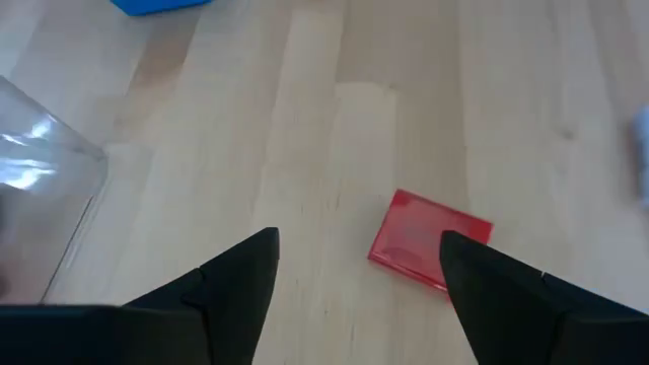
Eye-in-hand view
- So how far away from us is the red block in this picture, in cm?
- ~17.7 cm
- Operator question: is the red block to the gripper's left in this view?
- No
